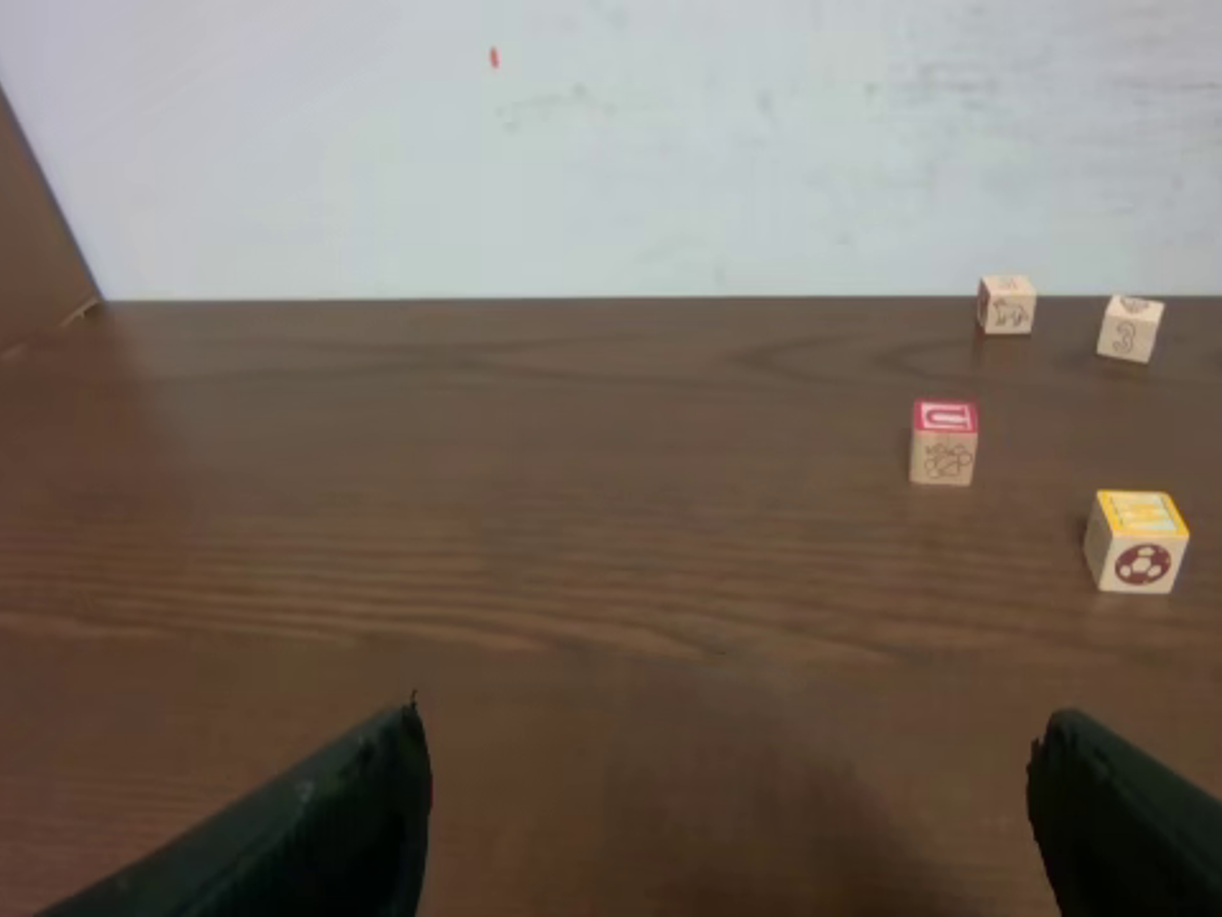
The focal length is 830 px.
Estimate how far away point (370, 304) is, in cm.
63.2
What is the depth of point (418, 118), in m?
0.557
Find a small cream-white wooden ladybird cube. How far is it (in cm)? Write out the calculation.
Pixel: (1136, 543)
Edge pixels: (1136, 492), (1136, 592)
Apparent size = 592 - 492 = 100 px
Real size ≈ 4.1 cm
Distance from the camera = focal length × real size / apparent size = 830 × 4.1 / 100 = 34.0 cm
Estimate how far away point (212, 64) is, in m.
0.547
